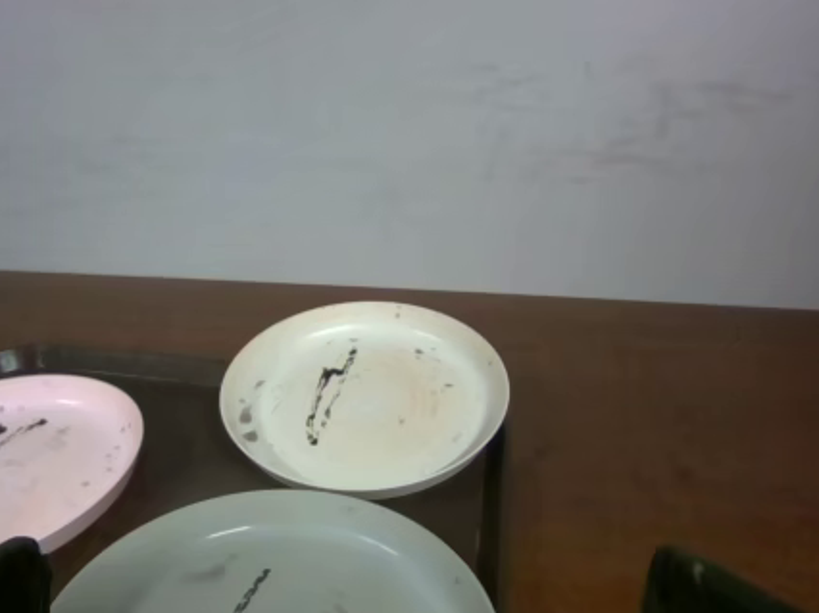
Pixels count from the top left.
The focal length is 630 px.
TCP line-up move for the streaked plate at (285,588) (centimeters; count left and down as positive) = (3, 16)
